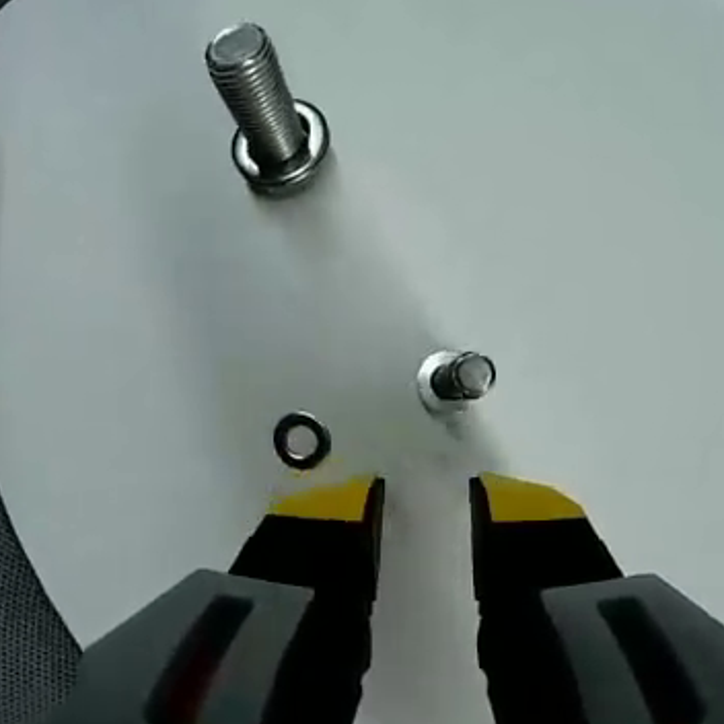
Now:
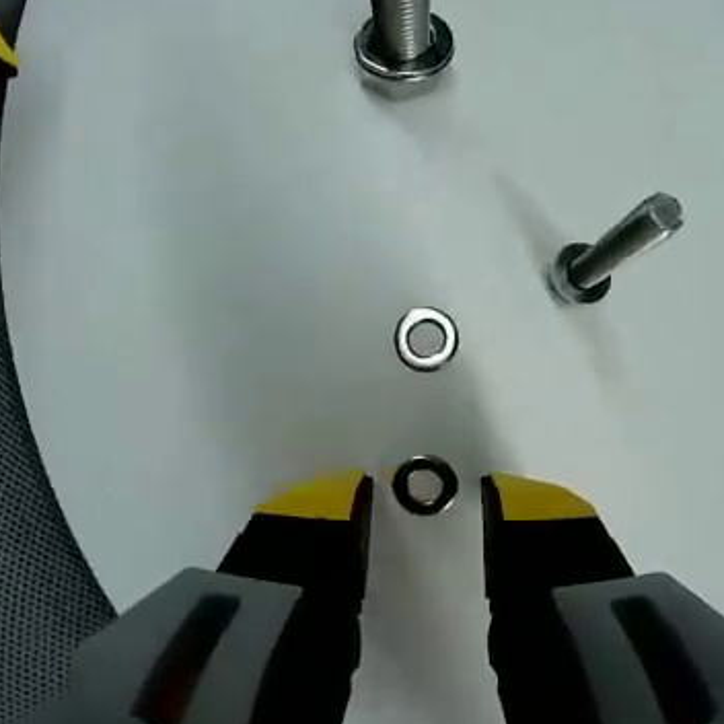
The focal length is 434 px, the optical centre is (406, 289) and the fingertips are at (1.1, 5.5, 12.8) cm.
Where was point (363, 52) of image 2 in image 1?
[239, 156]
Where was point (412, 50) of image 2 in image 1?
[285, 151]
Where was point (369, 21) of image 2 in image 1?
[238, 130]
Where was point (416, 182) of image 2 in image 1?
[300, 279]
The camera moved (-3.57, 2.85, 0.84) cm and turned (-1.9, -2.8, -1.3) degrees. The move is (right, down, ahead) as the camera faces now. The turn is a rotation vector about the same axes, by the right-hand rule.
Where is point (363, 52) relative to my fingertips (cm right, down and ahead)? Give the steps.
Match in image 1: (239, 156)
Lens distortion: too large to triangulate
Estimated depth ~ 13.8 cm
Right of the camera ~ -1.6 cm
Down from the camera ~ -8.5 cm
From the fingertips = (right, down, depth) - fingertips = (-1.6, -8.5, 13.8) - (1.1, 5.5, 12.8) = (-2.7, -14.0, 1.0) cm
Between the fingers? no
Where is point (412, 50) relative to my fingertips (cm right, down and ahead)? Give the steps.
Match in image 1: (285, 151)
Lens distortion: too large to triangulate
Estimated depth ~ 13.3 cm
Right of the camera ~ 0.2 cm
Down from the camera ~ -8.2 cm
From the fingertips = (right, down, depth) - fingertips = (0.2, -8.2, 13.3) - (1.1, 5.5, 12.8) = (-0.9, -13.7, 0.5) cm
Between the fingers? no
